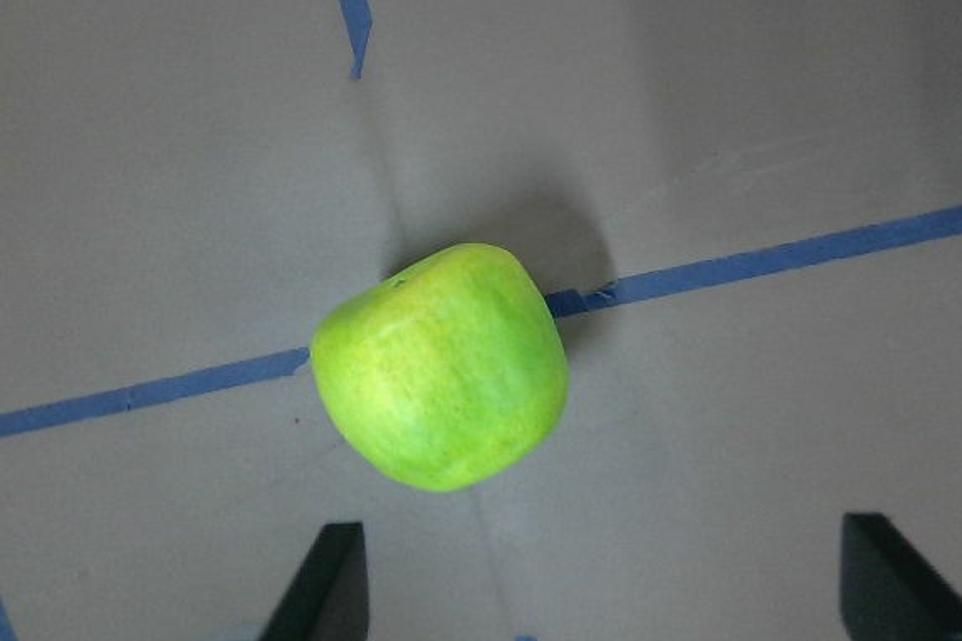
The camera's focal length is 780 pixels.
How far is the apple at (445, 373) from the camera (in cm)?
24.4
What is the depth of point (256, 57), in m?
0.288
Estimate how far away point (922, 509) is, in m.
0.296
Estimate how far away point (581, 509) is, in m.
0.311
